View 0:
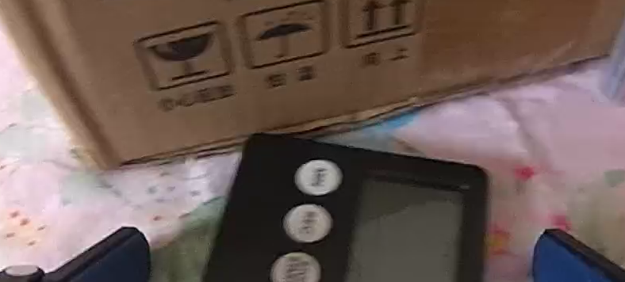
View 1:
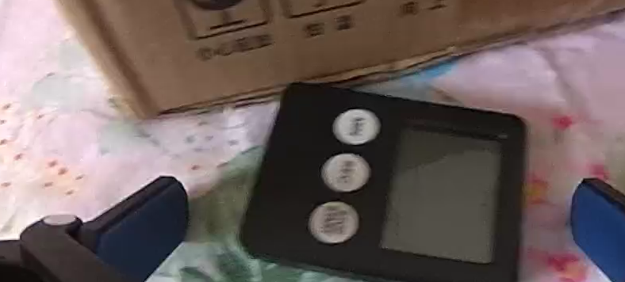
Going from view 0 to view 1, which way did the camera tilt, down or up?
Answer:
down
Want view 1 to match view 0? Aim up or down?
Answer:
up
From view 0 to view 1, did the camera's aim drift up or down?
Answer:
down
